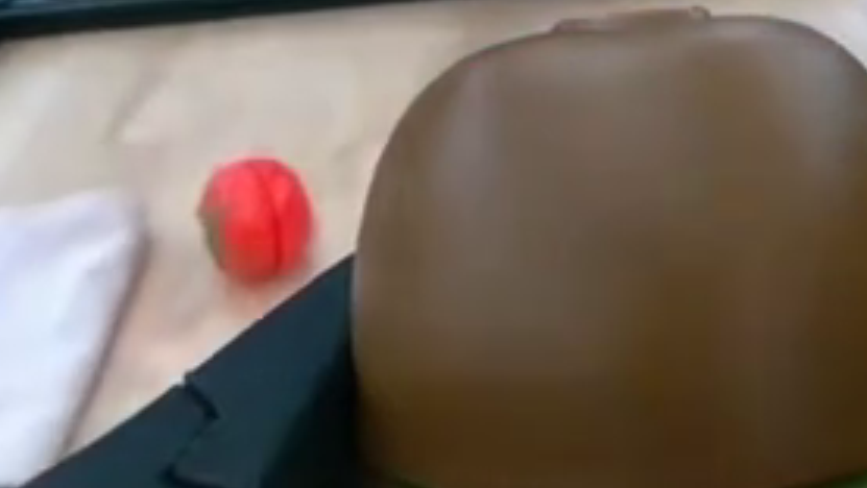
distance from camera to the red fruit (millimeters) ... 450
the red fruit width, estimated (millimeters) ... 46
